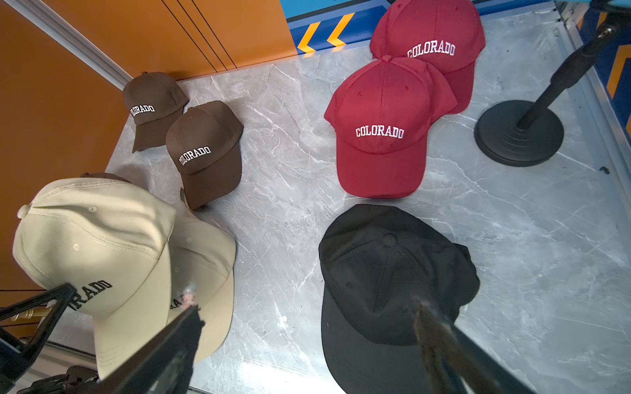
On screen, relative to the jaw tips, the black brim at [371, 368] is lower.
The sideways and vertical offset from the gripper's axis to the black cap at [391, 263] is 0.099 meters to the right and 0.104 meters down.
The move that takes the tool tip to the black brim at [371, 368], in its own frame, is 0.086 meters to the right, 0.254 meters down and 0.111 meters forward.
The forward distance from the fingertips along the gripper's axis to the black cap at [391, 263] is 0.143 meters.
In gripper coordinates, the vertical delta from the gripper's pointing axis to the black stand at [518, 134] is 0.007 meters up.
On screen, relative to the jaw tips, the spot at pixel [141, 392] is lower.
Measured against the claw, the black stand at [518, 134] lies right.
